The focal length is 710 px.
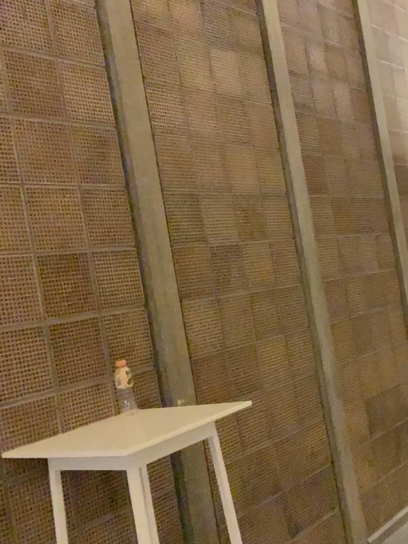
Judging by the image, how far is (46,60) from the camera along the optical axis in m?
2.78

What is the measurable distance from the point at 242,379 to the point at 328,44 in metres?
2.41

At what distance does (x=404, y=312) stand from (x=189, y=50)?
241 centimetres

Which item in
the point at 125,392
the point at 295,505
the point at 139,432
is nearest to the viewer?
the point at 139,432

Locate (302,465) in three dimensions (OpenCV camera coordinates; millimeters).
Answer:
(511, 1010, 3655)

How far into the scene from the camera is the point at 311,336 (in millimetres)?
3905

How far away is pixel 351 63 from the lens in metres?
4.83

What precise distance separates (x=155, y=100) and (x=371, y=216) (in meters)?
2.02

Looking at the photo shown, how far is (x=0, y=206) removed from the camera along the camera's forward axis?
252 cm

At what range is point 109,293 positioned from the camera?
2.84 meters

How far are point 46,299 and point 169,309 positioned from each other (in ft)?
2.07

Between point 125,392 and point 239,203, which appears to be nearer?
point 125,392

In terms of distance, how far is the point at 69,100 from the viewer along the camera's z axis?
284 cm

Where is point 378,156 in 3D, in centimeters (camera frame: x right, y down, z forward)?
(123, -81, 494)

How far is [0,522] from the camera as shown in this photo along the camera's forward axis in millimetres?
2324

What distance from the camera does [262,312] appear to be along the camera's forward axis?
11.8ft

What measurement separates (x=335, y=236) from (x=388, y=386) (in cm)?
107

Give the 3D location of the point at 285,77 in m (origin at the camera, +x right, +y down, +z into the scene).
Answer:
(0.47, -1.13, 4.10)

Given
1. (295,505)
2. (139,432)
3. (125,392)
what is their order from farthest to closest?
(295,505) > (125,392) > (139,432)

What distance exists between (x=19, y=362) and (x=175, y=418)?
57 cm

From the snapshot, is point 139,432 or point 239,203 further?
point 239,203

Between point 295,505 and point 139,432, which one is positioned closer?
point 139,432

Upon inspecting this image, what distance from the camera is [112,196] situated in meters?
2.94
